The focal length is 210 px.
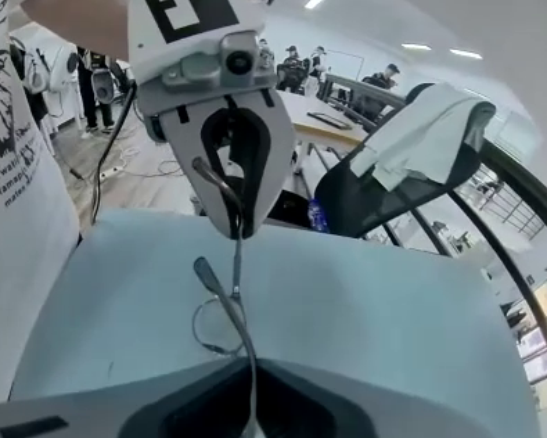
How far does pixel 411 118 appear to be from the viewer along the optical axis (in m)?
0.570

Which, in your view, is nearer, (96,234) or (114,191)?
(96,234)

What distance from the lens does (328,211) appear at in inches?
33.24

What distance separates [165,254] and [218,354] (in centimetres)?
13.9

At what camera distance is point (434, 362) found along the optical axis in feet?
0.660

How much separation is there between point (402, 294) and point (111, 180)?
6.501 ft

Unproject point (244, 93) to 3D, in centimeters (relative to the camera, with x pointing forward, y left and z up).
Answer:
(15.4, 2.1, 9.8)

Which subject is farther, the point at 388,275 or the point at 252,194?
the point at 388,275

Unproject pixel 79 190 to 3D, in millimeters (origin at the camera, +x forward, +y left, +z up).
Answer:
(1267, 1487, 290)

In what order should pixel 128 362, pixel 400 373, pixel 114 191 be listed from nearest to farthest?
pixel 128 362, pixel 400 373, pixel 114 191

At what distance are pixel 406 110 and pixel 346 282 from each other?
656 mm

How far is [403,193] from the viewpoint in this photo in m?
0.547

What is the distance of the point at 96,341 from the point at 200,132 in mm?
213

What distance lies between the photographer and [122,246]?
230mm

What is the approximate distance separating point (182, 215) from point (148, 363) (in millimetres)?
209

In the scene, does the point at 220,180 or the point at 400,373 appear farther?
the point at 400,373

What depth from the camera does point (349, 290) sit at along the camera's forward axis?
0.870ft

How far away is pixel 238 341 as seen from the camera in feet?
0.592

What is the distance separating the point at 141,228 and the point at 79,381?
0.203 m

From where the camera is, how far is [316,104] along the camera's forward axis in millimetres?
1439

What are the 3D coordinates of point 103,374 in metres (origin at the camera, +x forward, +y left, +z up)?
(0.118, 0.154, -0.133)

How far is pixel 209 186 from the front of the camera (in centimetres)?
14.7

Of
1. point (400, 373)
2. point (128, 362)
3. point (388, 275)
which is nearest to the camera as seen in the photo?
point (128, 362)
